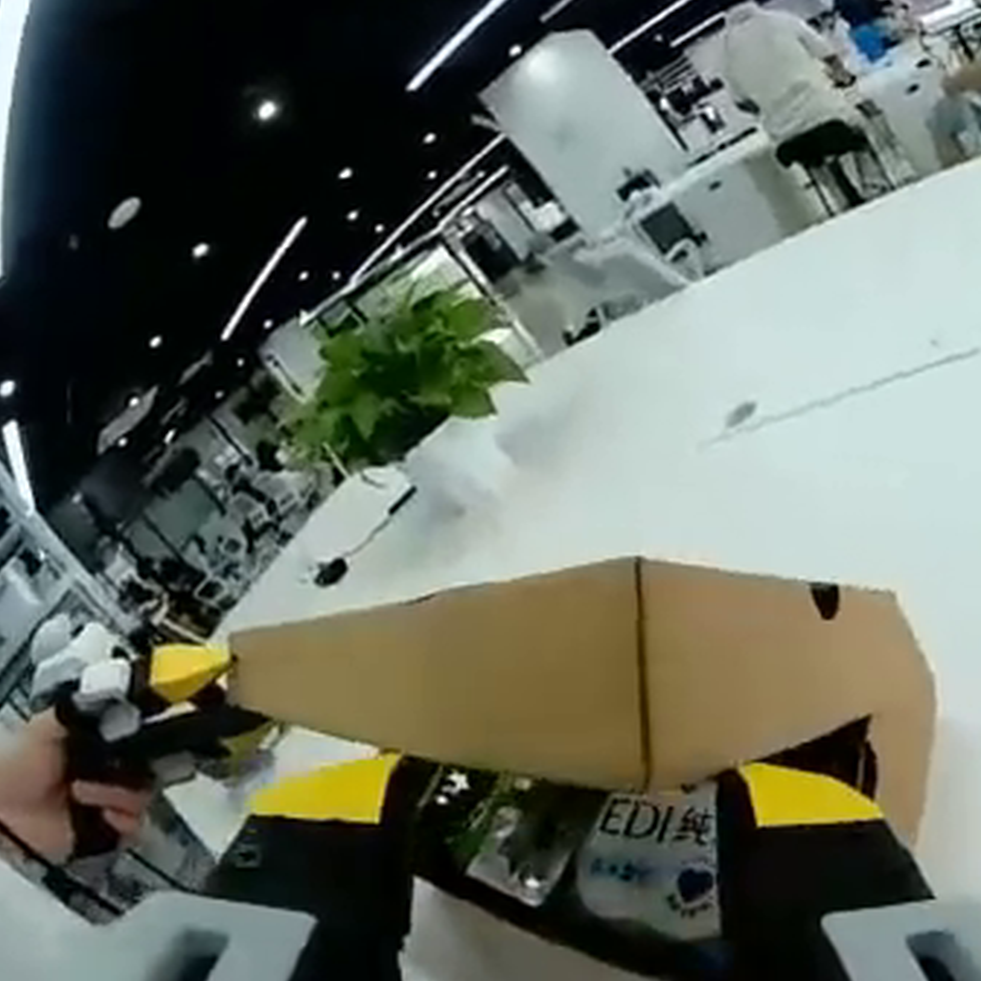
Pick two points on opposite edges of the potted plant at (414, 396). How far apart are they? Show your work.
Actual size ≈ 25.9 cm
Opposite edges: (392, 465), (448, 293)
Apparent size = √((448 − 392)² + (465 − 293)²) = 181 px
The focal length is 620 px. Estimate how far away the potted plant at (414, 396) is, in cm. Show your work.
Depth = focal length × actual size ÷ apparent size = 620 × 25.9 ÷ 181 = 88.7 cm
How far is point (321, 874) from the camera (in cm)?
7.0
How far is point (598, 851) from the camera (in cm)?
23.0
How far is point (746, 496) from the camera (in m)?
0.486
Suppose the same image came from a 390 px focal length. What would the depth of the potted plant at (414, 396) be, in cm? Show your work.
Depth = focal length × actual size ÷ apparent size = 390 × 25.9 ÷ 181 = 55.8 cm
